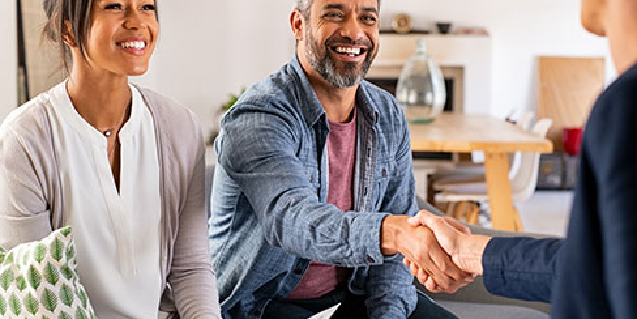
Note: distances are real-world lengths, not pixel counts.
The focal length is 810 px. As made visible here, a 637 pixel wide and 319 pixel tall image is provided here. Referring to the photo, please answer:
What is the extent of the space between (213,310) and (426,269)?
43 cm

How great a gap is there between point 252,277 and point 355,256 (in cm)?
34

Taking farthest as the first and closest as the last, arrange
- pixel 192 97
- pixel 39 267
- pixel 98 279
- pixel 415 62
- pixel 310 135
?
pixel 192 97 > pixel 415 62 > pixel 310 135 > pixel 98 279 > pixel 39 267

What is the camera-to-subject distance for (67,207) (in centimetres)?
151

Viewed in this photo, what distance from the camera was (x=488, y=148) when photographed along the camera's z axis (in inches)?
137

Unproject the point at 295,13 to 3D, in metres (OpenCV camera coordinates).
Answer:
(-0.06, -0.35, 1.96)

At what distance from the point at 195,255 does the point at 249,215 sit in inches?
7.3

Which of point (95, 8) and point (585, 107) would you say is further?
point (585, 107)

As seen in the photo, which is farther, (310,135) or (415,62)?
(415,62)

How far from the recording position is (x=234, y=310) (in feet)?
5.94

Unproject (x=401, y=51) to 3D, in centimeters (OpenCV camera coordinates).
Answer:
(82, -106, 800)

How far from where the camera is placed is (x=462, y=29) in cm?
812

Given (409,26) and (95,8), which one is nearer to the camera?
(95,8)

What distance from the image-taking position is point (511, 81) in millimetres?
8186

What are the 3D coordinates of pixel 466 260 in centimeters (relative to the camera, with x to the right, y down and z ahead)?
(27, 18, 147)

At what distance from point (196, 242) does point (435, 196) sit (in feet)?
10.4

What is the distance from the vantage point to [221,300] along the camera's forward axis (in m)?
1.86

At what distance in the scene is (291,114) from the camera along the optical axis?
1764mm

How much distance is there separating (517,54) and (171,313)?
703 cm

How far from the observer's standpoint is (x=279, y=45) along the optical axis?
8267mm

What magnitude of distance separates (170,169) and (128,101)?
158 millimetres

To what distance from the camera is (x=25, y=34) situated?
4453 millimetres

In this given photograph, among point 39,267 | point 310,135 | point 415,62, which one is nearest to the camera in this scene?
point 39,267
